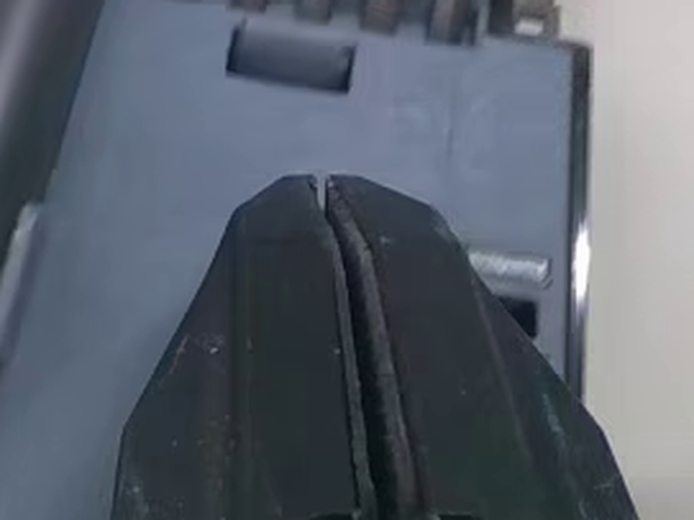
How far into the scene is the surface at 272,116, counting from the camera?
11.6 centimetres.

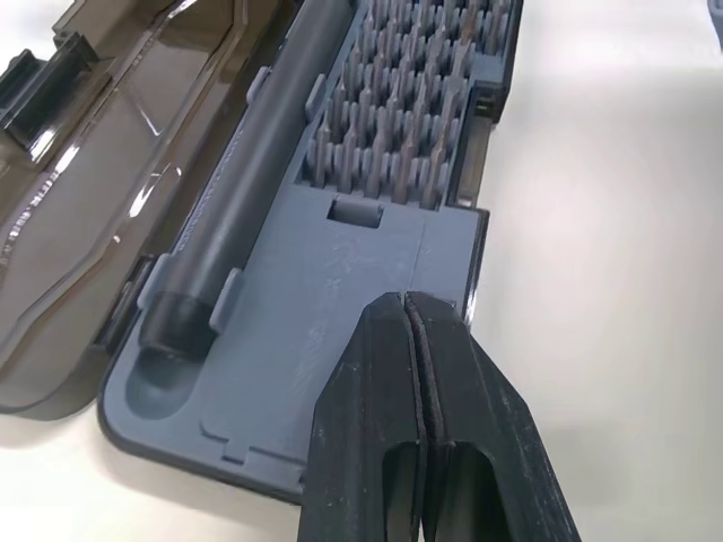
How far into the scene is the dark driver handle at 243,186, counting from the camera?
11.9 centimetres.

